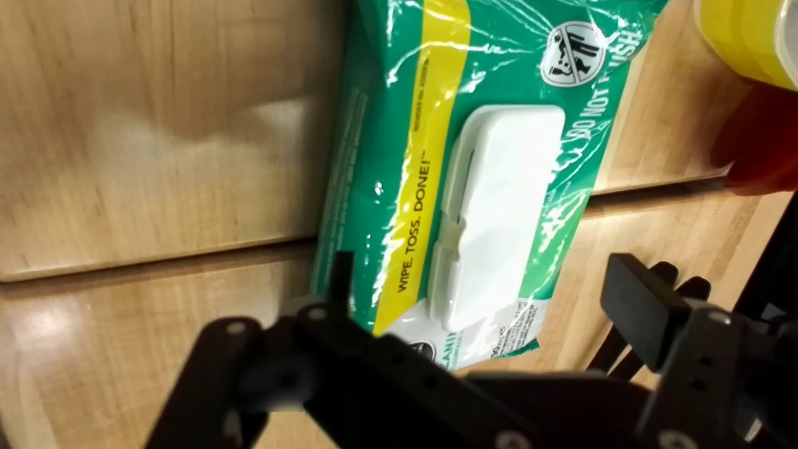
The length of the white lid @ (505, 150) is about 11.0cm.
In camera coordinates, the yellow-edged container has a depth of 23.1cm.
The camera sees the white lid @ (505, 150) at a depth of 19.5cm.
